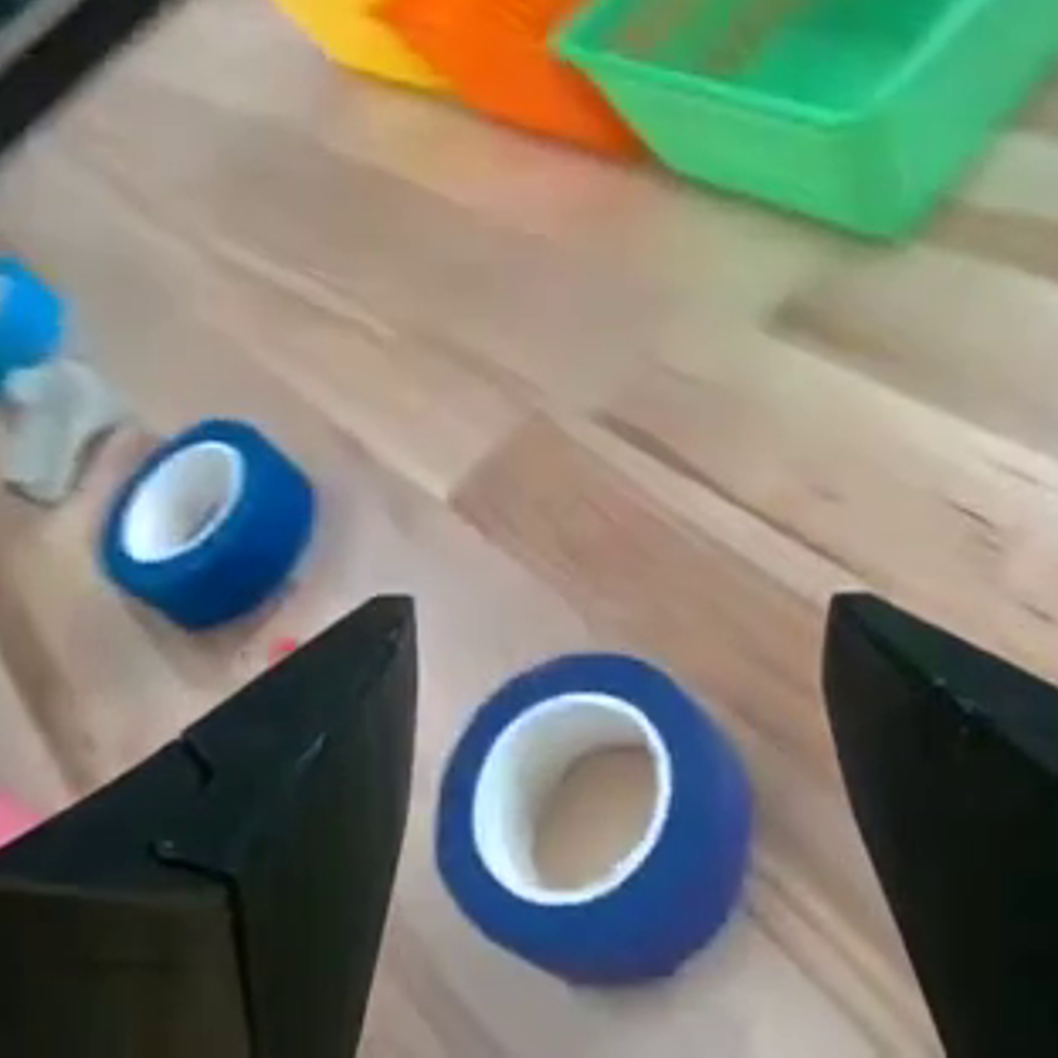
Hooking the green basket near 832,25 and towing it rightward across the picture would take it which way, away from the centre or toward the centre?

away from the centre

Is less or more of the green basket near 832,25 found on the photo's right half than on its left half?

more

